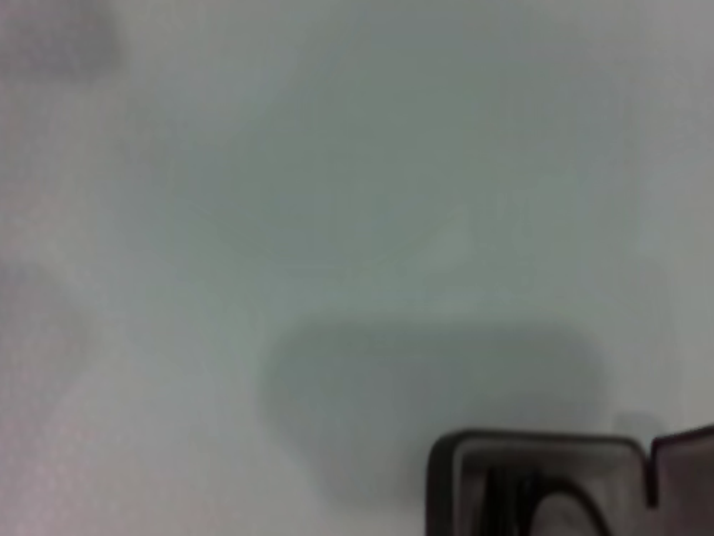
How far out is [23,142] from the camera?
202mm

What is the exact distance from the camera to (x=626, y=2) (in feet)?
0.894

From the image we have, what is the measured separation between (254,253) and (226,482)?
0.055m

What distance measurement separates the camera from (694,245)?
266 mm

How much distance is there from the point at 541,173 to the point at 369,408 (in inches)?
3.40

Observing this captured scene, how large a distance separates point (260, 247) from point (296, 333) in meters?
0.023

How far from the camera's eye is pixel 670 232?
0.861 feet

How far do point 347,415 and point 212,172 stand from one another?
70mm

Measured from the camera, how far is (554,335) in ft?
0.801

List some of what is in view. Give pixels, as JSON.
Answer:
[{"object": "glasses", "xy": [543, 528]}]

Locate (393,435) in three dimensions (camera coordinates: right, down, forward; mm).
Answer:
(9, 43, 224)

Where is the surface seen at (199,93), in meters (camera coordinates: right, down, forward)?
(-0.039, -0.043, 0.216)

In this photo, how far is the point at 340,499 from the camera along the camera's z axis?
217 mm

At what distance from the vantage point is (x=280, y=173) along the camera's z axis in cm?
22.1

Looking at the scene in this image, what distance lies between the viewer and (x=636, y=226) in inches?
10.15
